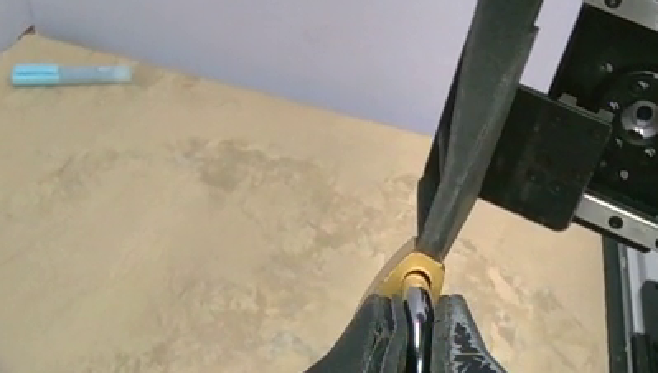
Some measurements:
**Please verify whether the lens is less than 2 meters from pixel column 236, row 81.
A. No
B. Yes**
B

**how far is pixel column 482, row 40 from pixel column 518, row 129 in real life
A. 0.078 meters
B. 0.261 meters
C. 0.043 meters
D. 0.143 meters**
C

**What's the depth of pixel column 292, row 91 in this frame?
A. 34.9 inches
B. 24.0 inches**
A

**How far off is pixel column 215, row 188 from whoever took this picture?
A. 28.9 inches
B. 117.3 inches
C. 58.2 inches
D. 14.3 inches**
A

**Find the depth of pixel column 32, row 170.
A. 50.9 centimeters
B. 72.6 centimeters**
B

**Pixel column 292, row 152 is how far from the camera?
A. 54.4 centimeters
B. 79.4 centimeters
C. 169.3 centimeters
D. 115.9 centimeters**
B

